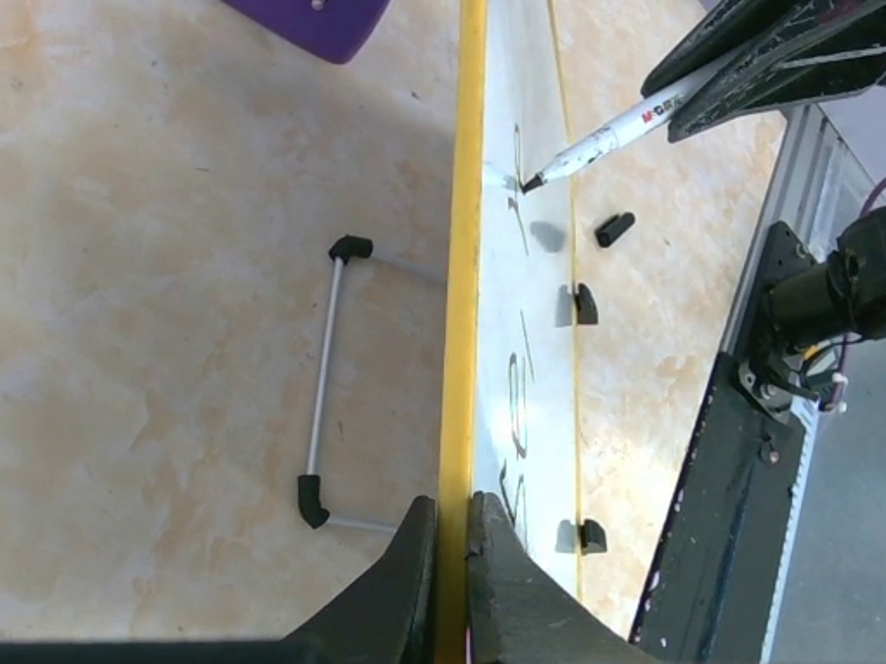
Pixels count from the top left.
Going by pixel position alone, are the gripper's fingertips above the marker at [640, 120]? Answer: no
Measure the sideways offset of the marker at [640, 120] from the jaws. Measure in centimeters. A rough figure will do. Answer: right: 6
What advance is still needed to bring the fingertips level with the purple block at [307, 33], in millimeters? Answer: 339
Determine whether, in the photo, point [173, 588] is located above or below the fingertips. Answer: below
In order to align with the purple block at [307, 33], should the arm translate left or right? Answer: left
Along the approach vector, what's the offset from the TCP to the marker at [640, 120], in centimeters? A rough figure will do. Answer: 15
